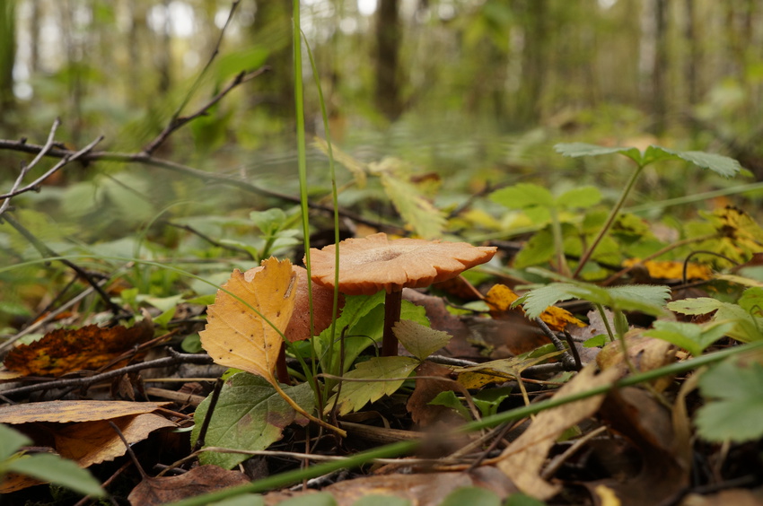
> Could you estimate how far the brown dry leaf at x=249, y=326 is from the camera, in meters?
Roughly 0.231 m.
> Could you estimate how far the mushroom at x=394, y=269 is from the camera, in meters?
Roughly 0.215 m.
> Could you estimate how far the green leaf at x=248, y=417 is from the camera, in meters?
Roughly 0.229 m.
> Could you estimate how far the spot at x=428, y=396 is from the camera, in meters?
Roughly 0.229 m.
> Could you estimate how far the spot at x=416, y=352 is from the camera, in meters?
Roughly 0.232 m.
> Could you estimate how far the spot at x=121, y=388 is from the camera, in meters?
Roughly 0.276 m.
